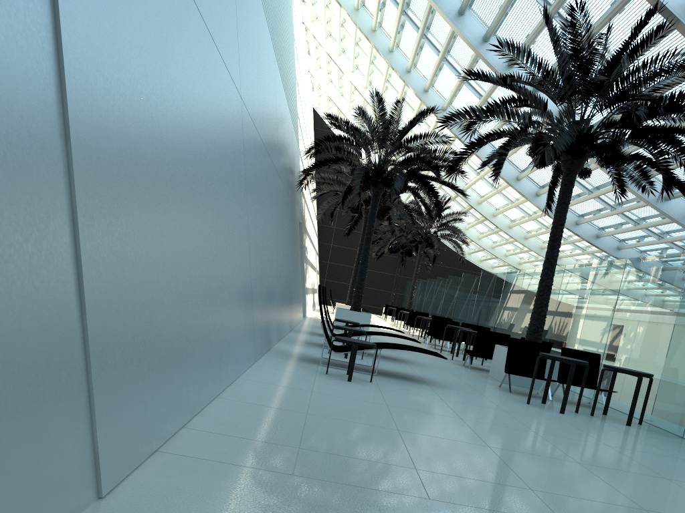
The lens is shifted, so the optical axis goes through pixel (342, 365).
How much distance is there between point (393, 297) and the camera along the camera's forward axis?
38.2m

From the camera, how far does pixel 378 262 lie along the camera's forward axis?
41.0 m

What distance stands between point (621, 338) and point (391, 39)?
1549cm

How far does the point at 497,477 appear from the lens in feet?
13.8

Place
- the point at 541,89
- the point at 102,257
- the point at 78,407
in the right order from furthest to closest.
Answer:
the point at 541,89 → the point at 102,257 → the point at 78,407

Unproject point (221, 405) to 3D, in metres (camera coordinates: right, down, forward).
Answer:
(-1.01, 0.33, 4.84)

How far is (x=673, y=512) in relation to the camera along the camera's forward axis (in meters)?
4.16

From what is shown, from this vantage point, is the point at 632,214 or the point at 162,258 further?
the point at 632,214

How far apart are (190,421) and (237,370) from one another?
6.74 feet

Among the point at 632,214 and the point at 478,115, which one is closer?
the point at 478,115

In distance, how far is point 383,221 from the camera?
4066 centimetres

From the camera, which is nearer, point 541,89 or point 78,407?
point 78,407

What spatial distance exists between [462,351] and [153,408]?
1475 cm

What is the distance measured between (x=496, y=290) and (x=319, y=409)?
14.6 meters

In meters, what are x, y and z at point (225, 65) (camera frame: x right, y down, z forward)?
(-1.23, -3.17, 6.16)

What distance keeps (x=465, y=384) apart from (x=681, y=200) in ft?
37.0

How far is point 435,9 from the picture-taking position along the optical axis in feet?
52.1

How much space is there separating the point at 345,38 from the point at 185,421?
26.6m

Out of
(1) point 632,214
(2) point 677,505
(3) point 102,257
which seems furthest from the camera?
(1) point 632,214

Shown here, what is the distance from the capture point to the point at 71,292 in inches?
95.0

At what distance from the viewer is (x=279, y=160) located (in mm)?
12315

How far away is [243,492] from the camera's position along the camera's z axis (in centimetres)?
300

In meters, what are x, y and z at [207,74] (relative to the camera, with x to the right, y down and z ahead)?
(-1.20, -2.60, 5.21)
